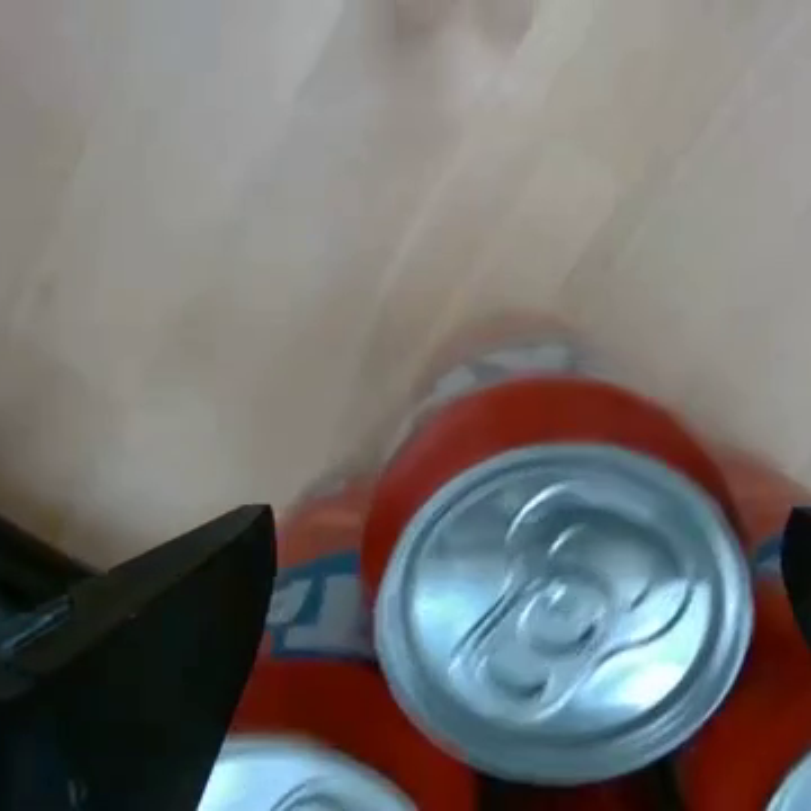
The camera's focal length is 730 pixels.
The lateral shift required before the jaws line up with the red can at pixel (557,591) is 0.8 cm right.
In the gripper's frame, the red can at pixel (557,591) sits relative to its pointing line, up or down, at 1.0 cm down.
